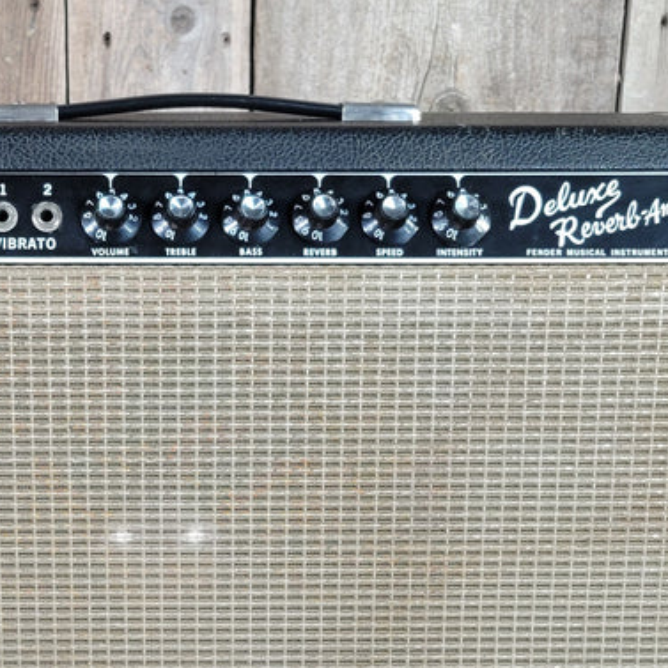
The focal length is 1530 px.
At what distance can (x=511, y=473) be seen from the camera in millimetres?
864

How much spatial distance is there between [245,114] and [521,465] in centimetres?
54

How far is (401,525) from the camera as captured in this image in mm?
862

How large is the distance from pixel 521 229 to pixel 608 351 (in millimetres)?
82

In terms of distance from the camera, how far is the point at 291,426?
2.77 ft

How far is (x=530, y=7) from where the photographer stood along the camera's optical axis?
137 centimetres

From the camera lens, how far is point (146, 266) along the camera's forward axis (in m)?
0.83

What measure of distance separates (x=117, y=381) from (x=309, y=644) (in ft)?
0.61

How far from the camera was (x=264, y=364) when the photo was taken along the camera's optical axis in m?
0.84

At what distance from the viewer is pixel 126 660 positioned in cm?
85

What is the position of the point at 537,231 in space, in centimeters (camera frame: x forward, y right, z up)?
(86, 11, 5)

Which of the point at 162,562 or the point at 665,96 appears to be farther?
the point at 665,96

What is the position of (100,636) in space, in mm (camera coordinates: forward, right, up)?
(849, -132, -171)

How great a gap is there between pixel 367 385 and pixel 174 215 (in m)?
0.14

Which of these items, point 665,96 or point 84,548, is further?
point 665,96

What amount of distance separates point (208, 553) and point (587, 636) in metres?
0.22

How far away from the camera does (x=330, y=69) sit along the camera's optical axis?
1.37 meters

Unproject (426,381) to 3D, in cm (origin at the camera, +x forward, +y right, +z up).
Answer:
(85, 5, -3)

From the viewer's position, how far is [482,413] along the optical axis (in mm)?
856

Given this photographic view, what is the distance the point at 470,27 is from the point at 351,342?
0.60 metres

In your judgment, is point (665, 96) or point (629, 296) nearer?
point (629, 296)
